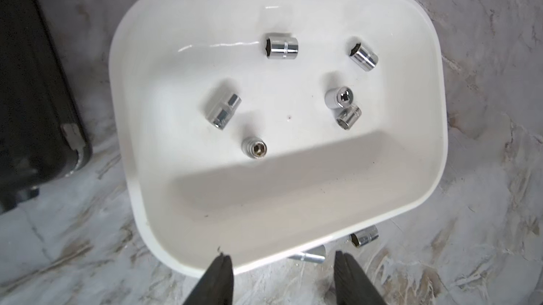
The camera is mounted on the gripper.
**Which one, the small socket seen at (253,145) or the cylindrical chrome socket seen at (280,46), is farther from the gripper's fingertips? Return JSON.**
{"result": "cylindrical chrome socket"}

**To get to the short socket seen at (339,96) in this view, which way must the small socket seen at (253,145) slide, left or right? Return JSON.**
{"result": "right"}

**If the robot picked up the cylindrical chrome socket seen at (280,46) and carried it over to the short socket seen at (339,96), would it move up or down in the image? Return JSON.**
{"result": "down"}

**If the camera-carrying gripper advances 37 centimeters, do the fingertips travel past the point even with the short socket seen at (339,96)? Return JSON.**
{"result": true}

